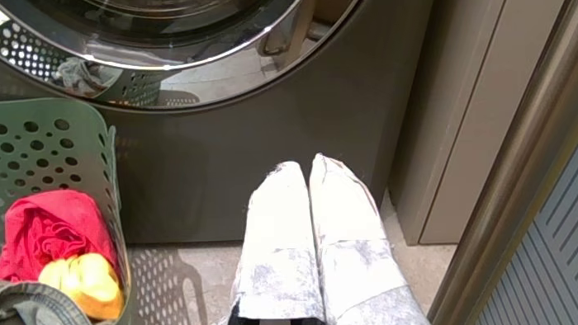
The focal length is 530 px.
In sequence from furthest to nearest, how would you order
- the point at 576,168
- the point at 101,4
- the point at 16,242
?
the point at 16,242 > the point at 101,4 > the point at 576,168

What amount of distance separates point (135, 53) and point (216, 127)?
14.5 centimetres

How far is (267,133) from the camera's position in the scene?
0.724 m

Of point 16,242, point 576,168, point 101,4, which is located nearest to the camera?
point 576,168

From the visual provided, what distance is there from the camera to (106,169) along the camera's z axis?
0.686 metres

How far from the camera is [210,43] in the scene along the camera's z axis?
62.6 cm

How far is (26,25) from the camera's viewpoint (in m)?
0.574

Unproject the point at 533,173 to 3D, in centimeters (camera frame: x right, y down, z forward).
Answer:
(16.2, 0.8, 36.2)

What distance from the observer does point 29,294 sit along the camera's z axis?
0.598m

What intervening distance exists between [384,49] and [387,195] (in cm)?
35.4

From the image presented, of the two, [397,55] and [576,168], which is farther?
[397,55]

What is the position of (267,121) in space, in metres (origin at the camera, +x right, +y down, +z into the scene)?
(-0.030, -0.054, 0.711)

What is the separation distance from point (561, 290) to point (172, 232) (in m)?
0.604

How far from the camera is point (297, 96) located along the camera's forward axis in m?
0.691

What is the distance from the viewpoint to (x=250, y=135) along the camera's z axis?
0.722 metres

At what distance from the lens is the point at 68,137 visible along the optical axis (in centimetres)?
68.0

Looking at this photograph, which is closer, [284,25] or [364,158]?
[284,25]

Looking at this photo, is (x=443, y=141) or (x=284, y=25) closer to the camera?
(x=284, y=25)

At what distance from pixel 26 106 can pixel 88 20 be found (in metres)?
0.143

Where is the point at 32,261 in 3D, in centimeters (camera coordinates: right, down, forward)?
(-34.8, 13.4, 69.4)

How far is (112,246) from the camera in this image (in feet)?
2.401

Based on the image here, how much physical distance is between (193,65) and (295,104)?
14.5cm

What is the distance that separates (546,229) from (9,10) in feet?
1.821
